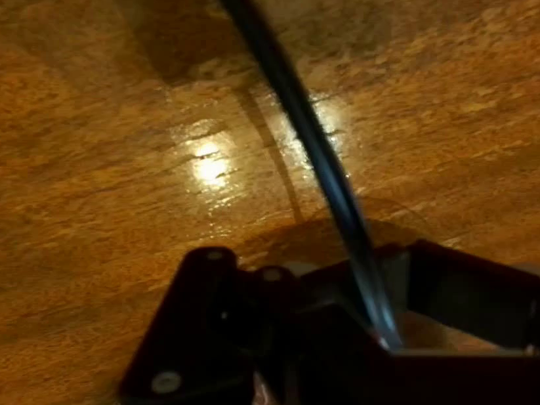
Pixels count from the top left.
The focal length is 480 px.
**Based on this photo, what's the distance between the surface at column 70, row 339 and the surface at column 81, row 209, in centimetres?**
roughly 7.7 centimeters

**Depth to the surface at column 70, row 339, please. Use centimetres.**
roughly 25.5 centimeters

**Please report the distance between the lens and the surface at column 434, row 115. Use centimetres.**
roughly 22.9 centimeters

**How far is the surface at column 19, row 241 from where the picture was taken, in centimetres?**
roughly 22.4 centimeters

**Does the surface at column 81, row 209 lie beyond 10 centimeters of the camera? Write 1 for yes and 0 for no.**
1

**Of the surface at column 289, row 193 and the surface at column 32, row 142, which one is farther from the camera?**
the surface at column 289, row 193

